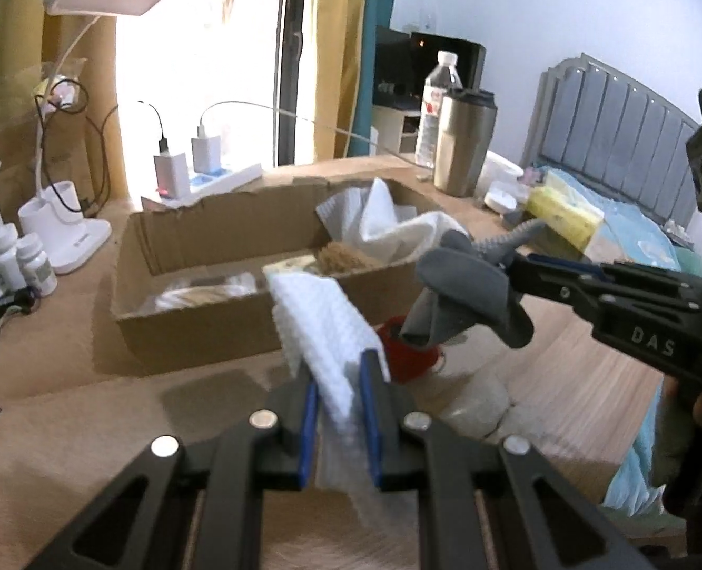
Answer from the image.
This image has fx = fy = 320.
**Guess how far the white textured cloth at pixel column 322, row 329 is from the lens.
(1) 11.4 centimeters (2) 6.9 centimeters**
(1)

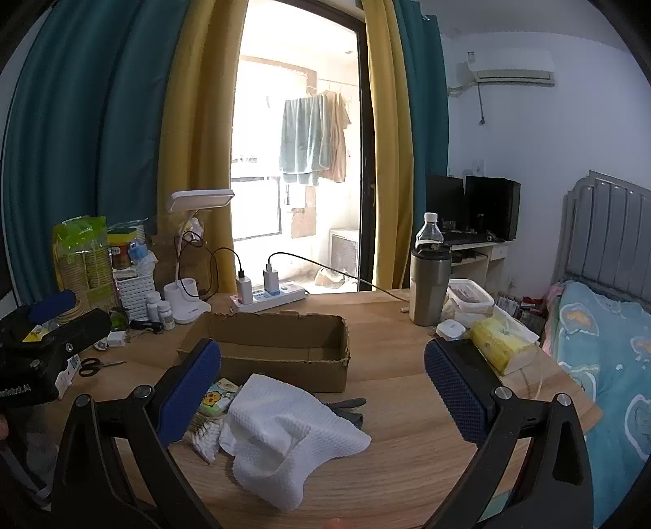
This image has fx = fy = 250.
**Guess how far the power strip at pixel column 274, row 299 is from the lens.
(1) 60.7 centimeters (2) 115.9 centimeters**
(1)

